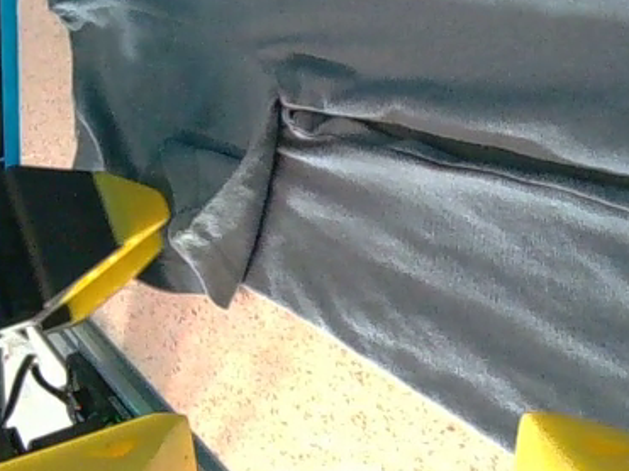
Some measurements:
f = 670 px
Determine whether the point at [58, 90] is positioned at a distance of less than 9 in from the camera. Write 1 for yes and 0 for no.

0

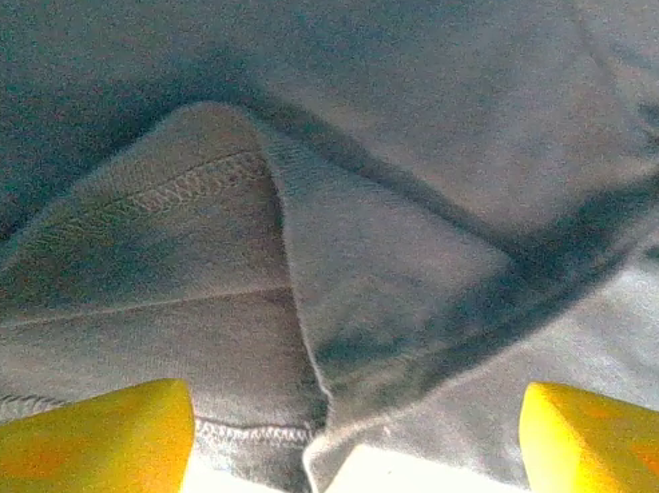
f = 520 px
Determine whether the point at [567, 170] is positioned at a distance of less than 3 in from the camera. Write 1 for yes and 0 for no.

0

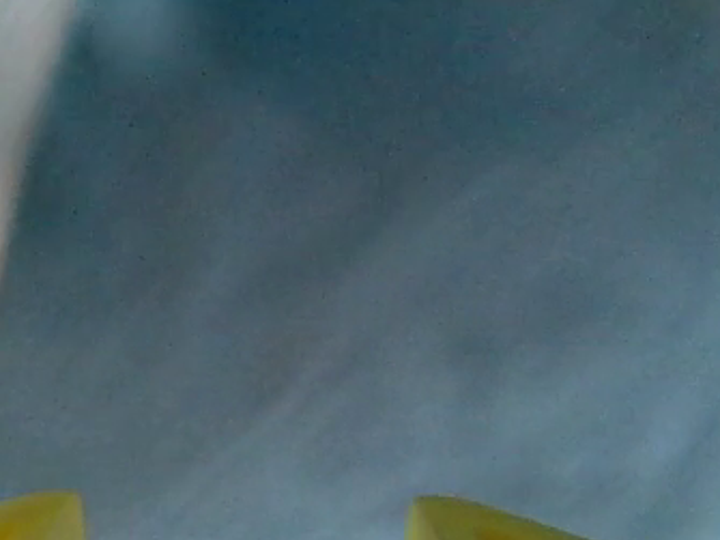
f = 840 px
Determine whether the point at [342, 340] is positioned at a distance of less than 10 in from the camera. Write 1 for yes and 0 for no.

1

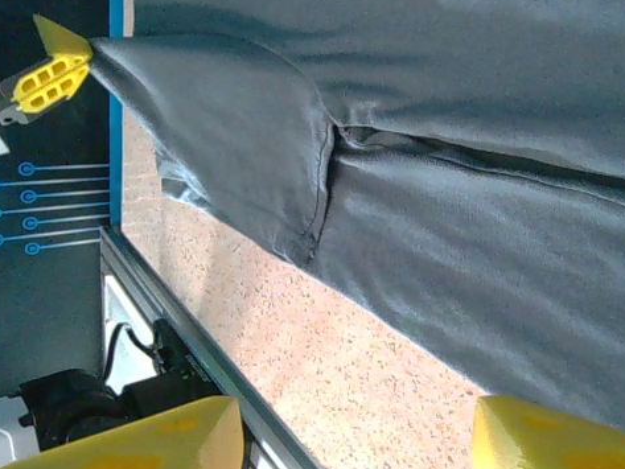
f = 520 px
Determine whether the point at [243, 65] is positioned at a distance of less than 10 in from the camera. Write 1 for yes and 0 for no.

0

